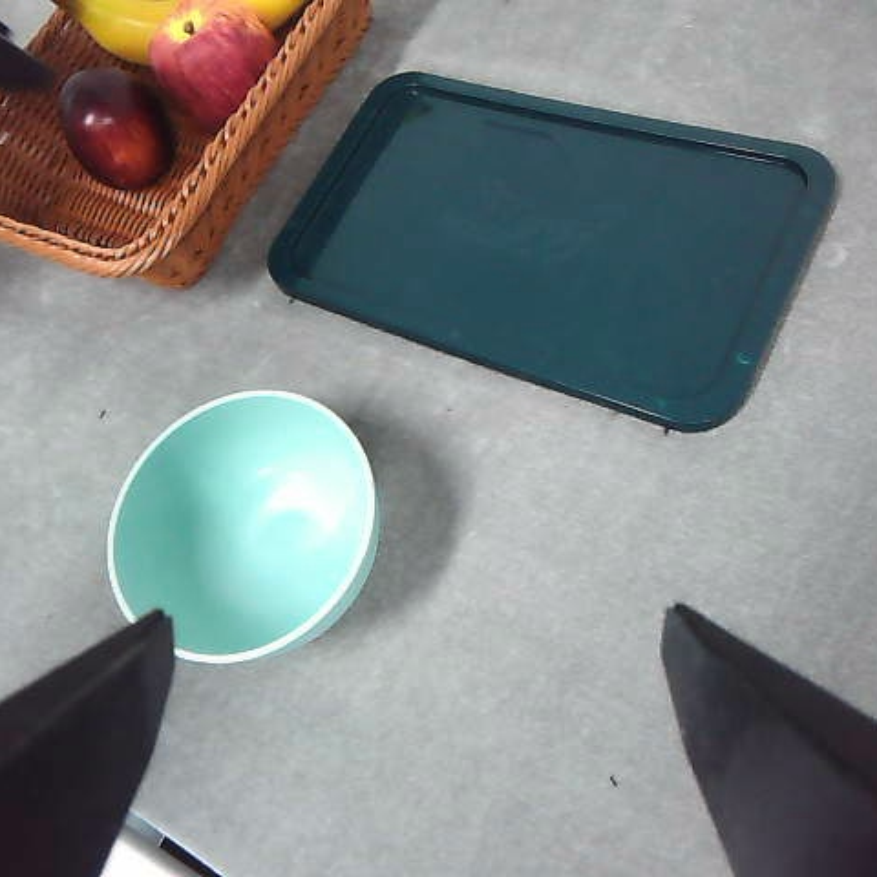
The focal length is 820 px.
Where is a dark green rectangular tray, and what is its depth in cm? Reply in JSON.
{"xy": [558, 238], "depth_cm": 42.8}
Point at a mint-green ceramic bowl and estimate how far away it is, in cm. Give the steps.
Pixel: (243, 527)
Edges: (108, 528), (379, 528)
Apparent size = 379 − 108 = 271 px
Actual size ≈ 11.9 cm
Depth = focal length × actual size ÷ apparent size = 820 × 11.9 ÷ 271 = 36.0 cm
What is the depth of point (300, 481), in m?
0.40
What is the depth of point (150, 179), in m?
0.51
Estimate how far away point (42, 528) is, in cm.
43.8
